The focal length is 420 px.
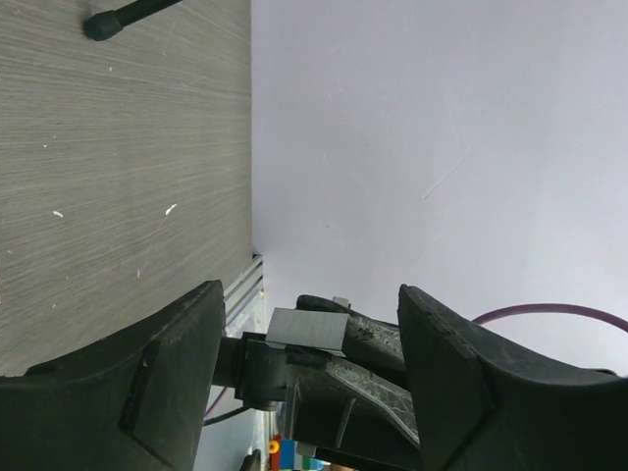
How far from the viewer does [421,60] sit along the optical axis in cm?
69.3

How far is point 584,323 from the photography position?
29.36 inches

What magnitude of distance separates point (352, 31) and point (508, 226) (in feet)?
1.387

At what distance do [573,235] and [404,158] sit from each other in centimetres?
31.3

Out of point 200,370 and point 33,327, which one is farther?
point 33,327

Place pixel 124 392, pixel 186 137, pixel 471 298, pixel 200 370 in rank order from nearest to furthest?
pixel 124 392
pixel 200 370
pixel 186 137
pixel 471 298

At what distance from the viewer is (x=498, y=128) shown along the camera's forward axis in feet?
2.287

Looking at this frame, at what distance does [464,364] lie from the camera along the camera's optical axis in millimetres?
78

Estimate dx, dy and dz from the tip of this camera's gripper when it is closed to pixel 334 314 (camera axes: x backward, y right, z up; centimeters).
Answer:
(1.1, 0.9, -0.7)

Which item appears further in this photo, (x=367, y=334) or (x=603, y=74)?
(x=603, y=74)

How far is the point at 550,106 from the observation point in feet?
2.212

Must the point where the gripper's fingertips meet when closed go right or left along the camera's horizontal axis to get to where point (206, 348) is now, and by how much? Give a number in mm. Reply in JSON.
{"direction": "left", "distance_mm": 29}

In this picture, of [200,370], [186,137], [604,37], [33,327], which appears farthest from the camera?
[604,37]

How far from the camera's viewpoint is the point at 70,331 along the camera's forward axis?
1.119ft

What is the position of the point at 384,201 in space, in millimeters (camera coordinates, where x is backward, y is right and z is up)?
(-760, 126, 61)

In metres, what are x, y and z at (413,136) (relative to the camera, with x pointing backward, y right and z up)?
(-0.725, 0.171, 0.169)

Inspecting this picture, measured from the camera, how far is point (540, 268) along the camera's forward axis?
2.417 feet

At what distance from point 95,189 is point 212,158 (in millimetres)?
244

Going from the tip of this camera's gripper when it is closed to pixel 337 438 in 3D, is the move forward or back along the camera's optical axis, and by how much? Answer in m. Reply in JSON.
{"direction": "forward", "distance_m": 0.034}

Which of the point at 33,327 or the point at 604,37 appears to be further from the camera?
the point at 604,37

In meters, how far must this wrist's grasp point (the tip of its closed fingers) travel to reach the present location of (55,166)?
0.262

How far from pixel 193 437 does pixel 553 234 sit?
0.754 m

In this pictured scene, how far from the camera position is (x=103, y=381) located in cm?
6.4

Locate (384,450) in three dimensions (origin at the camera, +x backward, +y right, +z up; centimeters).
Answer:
(-18.4, 3.1, -9.4)

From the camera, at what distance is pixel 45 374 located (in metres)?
0.066

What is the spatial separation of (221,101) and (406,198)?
35.5 centimetres

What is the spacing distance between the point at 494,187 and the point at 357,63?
313 millimetres
